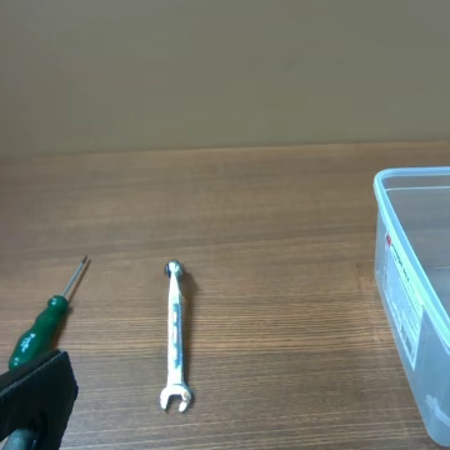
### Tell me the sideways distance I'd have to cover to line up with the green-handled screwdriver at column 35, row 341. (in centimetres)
left: 17.1 cm

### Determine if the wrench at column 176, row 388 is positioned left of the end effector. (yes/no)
yes

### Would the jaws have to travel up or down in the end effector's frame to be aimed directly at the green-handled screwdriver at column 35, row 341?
down

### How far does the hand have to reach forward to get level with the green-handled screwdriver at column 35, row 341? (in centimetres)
15.7 cm

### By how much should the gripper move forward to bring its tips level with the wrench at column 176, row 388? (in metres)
0.124 m

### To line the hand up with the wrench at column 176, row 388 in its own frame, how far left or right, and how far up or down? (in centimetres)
left: 6.1 cm; down: 14.3 cm

